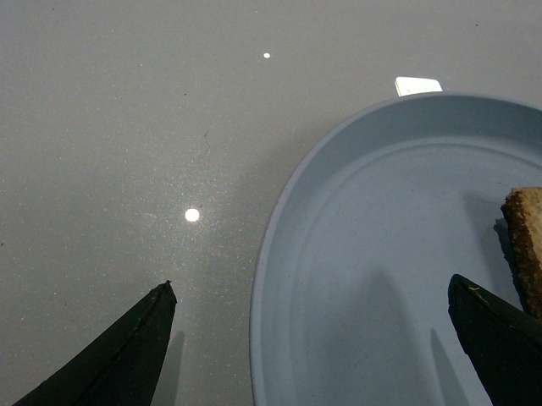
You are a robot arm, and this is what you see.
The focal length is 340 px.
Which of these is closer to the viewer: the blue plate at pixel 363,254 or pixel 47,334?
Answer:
pixel 47,334
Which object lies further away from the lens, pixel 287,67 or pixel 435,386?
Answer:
pixel 287,67
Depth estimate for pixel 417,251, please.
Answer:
13.7 centimetres
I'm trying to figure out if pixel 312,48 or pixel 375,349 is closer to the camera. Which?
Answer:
pixel 375,349
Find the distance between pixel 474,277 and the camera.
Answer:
13.4 centimetres
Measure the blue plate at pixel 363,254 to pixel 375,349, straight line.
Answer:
3.5 centimetres
